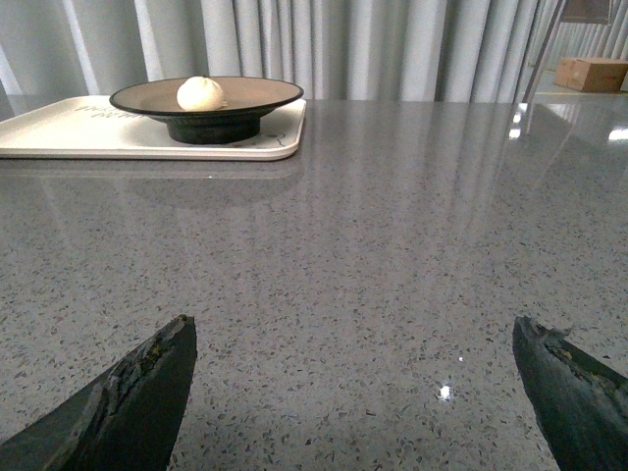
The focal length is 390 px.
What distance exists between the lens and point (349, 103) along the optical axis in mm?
706

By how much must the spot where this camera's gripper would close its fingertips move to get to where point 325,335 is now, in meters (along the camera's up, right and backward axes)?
(-0.025, -0.002, -0.096)

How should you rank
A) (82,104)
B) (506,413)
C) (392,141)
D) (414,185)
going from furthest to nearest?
(82,104)
(392,141)
(414,185)
(506,413)

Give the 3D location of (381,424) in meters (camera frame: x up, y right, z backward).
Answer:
(-0.072, 0.026, -0.153)

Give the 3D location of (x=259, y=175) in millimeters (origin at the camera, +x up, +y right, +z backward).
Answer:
(64, -54, -386)

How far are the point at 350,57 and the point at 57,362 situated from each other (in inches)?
25.62

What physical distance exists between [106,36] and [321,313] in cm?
71.4

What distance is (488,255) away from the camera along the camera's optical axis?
26.1cm

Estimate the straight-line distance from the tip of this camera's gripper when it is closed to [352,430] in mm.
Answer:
72

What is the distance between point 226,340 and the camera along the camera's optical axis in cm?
19.3

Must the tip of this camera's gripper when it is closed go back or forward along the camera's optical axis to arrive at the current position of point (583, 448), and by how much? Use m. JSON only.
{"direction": "back", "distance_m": 0.023}

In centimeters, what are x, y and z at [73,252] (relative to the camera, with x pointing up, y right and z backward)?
(-0.8, -16.3, -26.2)

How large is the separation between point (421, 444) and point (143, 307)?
15.5cm

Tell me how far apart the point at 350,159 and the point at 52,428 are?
0.394 metres

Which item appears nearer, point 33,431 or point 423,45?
point 33,431

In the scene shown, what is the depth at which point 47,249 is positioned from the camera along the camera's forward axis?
26.6 centimetres

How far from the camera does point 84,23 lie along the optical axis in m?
0.654

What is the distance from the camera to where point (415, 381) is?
171 mm

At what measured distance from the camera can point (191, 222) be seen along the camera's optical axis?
0.986ft

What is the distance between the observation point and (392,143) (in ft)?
1.581

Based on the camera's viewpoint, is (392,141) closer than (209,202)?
No

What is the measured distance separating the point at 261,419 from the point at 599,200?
345mm

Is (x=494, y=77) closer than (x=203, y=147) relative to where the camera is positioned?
No

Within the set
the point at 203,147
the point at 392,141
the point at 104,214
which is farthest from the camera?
the point at 392,141

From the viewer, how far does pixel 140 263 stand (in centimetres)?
25.1

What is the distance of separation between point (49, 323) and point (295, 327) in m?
0.129

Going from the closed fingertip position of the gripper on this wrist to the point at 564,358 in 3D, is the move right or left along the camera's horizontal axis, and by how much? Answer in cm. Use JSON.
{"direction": "right", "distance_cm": 4.5}
